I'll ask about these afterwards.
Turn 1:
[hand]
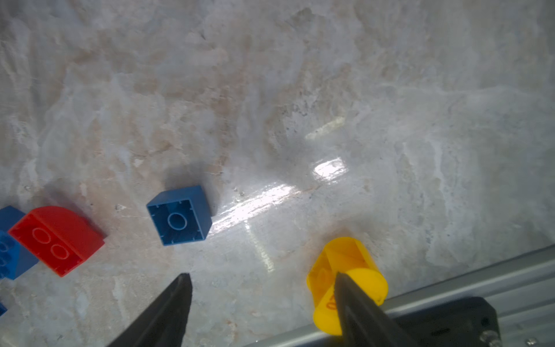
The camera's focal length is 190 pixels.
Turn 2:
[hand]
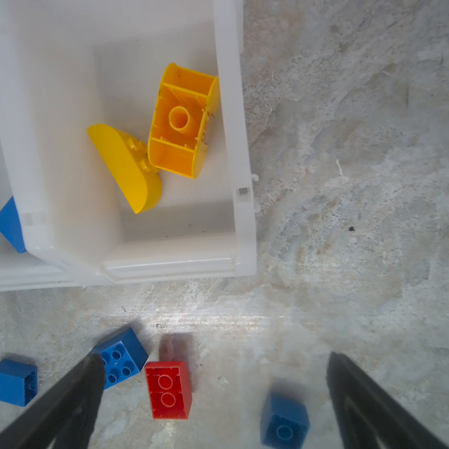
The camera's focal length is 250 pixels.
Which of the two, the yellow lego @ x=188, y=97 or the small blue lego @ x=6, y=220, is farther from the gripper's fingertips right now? the small blue lego
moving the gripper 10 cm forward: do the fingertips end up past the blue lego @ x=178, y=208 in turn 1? yes
